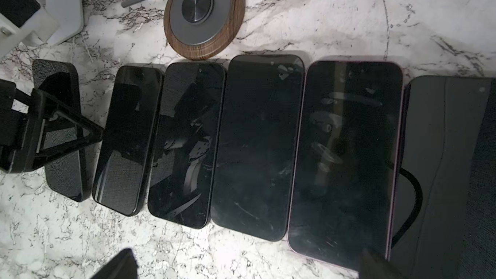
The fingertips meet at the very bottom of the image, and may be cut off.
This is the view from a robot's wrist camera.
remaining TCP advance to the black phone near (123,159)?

To be level with the black phone near (123,159), the gripper must still advance 161 mm.

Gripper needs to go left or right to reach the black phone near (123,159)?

To grasp the black phone near (123,159), the jaws have to slide left.

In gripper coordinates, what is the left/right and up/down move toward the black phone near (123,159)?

In the end effector's frame, pointing the fingers straight at the black phone near (123,159) calls for a shift of 129 mm to the left and 64 mm down.

